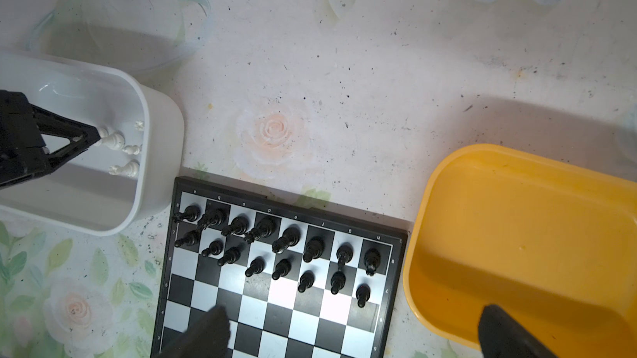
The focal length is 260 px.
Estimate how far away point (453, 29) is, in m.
0.281
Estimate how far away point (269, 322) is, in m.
0.304
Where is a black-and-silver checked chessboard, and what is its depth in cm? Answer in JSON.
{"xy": [305, 340], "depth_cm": 29.9}
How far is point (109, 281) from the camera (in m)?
0.351
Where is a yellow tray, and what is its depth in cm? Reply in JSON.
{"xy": [600, 256], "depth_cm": 26.8}
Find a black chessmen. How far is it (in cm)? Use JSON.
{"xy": [288, 240], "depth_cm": 26.7}
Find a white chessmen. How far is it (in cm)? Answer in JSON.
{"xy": [130, 169], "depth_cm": 32.6}
